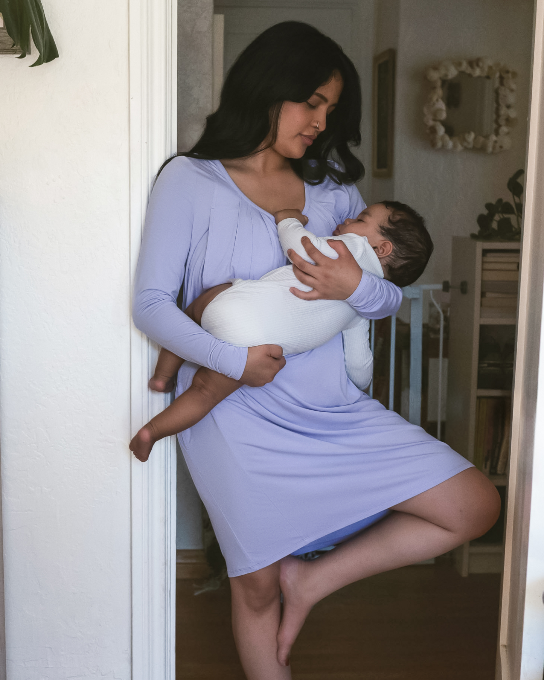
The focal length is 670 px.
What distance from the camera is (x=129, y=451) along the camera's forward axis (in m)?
1.64

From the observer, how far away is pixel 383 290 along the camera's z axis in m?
1.54

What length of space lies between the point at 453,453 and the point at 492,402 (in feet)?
4.51

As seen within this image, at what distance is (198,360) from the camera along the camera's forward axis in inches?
55.1

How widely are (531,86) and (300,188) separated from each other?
573 millimetres

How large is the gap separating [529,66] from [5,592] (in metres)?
3.41

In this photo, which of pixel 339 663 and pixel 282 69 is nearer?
pixel 282 69

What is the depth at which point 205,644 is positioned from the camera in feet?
7.36

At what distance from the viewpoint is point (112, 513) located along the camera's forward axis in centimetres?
166

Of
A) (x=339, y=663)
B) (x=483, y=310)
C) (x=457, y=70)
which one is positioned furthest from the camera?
(x=457, y=70)

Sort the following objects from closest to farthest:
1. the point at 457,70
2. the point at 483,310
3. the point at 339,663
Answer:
the point at 339,663, the point at 483,310, the point at 457,70

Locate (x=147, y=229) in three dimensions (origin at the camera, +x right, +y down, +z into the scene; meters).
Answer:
(-0.28, -0.25, 1.47)

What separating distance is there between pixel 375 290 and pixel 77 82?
822 millimetres

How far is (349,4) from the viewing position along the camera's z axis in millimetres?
3518

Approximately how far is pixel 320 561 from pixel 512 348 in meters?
1.73

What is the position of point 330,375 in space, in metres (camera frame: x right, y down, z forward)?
(0.14, 0.09, 1.60)

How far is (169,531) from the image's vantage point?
1701 millimetres

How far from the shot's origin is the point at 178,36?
2.24 meters

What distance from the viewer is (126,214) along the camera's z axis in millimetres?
1563

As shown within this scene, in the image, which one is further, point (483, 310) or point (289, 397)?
point (483, 310)

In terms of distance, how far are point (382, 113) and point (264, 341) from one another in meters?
2.62

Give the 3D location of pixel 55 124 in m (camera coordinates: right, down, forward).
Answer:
(-0.49, -0.49, 1.52)

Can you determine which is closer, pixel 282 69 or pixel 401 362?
pixel 282 69
